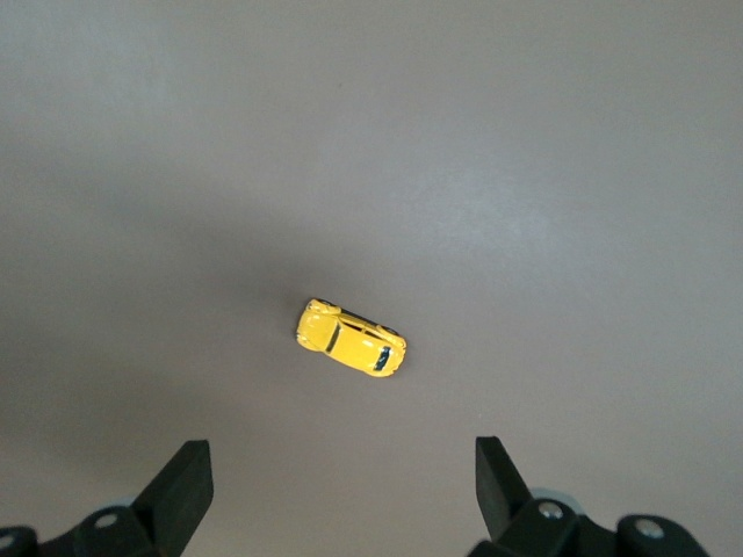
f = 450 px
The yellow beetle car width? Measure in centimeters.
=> It's about 4.8 cm across.
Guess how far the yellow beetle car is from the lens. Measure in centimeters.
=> Roughly 40.7 cm.
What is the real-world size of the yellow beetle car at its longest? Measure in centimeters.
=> That's around 10.4 cm.
